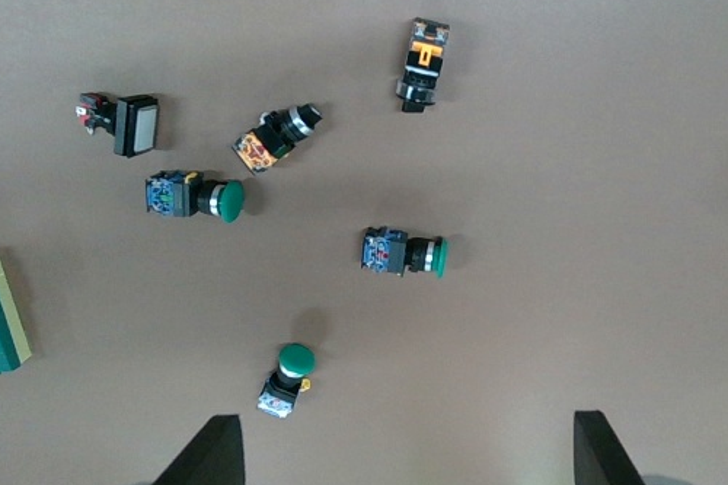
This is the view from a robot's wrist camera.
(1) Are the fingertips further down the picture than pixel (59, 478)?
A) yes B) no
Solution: B
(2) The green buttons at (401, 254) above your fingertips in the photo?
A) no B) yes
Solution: B
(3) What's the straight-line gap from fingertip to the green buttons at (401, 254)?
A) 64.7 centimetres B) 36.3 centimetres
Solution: B
